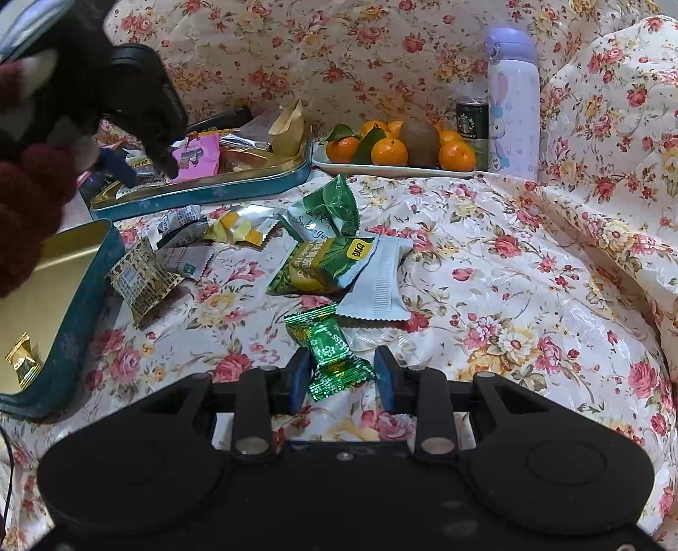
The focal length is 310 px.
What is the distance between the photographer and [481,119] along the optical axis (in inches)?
12.99

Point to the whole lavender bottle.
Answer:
(513,102)

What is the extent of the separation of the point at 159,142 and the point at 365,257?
16.7 centimetres

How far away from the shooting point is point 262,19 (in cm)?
29.2

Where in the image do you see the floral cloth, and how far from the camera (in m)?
[509, 276], 0.204 m

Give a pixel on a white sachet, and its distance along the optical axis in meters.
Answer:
[377, 282], 0.187 meters

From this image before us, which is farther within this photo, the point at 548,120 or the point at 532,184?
the point at 548,120

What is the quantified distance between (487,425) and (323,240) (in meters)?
0.17

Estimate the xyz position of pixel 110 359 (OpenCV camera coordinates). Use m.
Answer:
(-0.165, 0.057, 0.170)

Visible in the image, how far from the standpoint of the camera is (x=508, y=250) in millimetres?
232

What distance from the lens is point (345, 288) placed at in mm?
202

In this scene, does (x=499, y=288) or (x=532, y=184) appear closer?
(x=499, y=288)

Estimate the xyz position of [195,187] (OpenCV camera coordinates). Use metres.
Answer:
(-0.163, -0.097, 0.301)

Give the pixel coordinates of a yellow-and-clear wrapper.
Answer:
(237, 227)

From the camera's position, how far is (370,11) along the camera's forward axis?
0.28 metres

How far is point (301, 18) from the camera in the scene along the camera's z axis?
29.3cm

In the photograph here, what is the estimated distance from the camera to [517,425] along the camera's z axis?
57mm

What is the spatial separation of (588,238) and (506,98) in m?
0.18

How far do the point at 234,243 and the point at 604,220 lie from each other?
12.02 inches

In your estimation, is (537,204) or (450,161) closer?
(537,204)

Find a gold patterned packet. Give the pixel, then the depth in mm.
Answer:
(142, 282), 196 mm

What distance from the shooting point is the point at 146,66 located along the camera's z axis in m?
0.12

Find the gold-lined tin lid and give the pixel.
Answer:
(72, 322)
